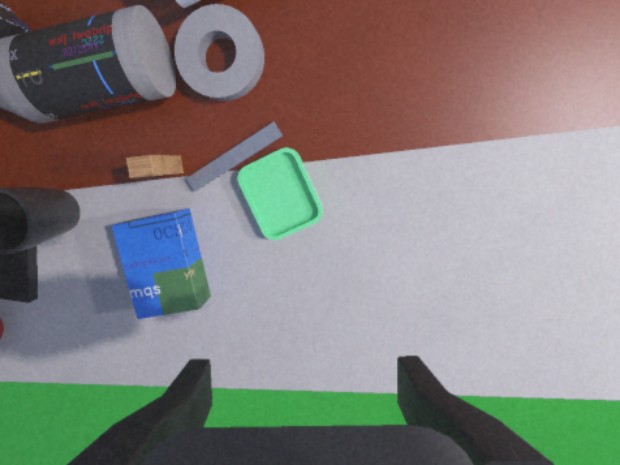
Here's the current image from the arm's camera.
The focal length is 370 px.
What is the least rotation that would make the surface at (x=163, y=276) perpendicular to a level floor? 90 degrees
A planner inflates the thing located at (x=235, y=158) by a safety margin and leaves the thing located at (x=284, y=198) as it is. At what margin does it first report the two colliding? 6 millimeters
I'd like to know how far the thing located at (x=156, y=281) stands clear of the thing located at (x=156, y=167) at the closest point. 32 millimeters
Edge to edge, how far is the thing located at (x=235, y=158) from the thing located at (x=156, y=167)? 6 millimeters
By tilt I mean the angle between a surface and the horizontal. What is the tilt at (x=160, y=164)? 90 degrees
